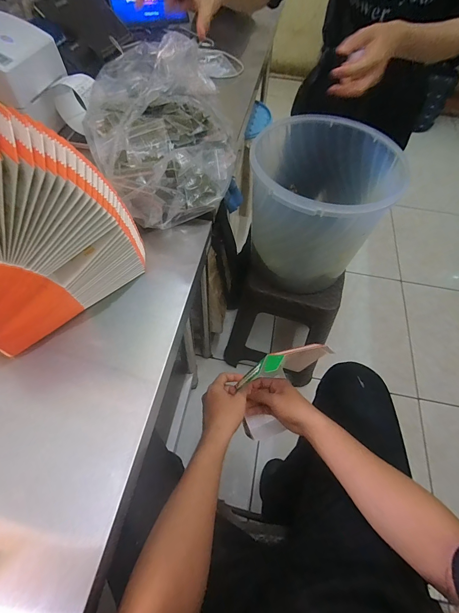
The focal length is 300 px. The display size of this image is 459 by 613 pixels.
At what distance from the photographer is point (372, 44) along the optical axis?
0.464 meters

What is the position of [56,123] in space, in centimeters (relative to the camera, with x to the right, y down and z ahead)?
(-36.1, -37.9, 63.1)

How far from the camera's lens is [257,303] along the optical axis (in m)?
0.904

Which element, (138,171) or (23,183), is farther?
(138,171)

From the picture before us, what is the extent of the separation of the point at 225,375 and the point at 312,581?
31.3cm

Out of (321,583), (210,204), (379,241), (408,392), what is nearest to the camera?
(321,583)

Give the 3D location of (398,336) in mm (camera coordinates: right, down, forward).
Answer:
(753, 135, 1355)

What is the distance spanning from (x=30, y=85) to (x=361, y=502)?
2.926 ft

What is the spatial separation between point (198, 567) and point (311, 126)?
0.892 metres

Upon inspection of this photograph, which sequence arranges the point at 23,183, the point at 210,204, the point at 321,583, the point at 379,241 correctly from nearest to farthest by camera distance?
the point at 23,183 < the point at 321,583 < the point at 210,204 < the point at 379,241

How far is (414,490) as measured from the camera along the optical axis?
0.428 metres

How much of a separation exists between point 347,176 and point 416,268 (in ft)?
3.344

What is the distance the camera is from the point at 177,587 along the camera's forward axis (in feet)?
1.072

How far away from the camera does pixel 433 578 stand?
383 millimetres

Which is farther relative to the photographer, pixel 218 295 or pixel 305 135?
pixel 218 295

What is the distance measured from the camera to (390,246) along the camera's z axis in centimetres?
161.7

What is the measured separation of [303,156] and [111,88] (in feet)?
1.635

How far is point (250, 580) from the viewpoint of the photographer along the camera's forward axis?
40.9 centimetres

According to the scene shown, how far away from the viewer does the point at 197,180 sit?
54.4 cm

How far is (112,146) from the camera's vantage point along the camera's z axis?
20.29 inches

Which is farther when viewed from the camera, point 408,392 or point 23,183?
point 408,392

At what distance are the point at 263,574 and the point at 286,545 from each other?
0.055 m

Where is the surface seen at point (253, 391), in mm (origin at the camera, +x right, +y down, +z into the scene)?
(45, 160, 567)
